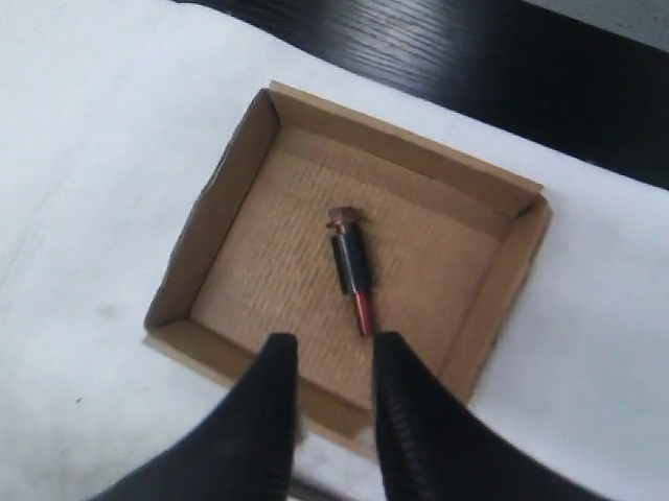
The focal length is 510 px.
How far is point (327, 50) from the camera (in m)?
0.308
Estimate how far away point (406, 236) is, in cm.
29.1
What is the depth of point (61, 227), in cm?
31.6
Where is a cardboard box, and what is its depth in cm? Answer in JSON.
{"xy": [456, 224], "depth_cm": 28.8}
